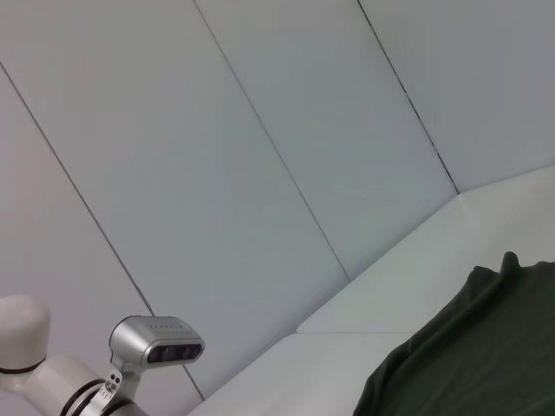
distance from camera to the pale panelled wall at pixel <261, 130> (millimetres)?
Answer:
1072
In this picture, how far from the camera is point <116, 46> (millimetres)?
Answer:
960
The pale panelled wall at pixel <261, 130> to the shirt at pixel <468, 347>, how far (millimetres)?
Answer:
631
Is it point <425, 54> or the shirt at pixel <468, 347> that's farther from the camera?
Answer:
point <425, 54>
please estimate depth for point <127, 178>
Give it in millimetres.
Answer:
935
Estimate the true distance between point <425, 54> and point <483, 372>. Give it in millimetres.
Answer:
799
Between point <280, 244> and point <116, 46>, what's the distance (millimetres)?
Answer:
480
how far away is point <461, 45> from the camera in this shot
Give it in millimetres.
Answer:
1070
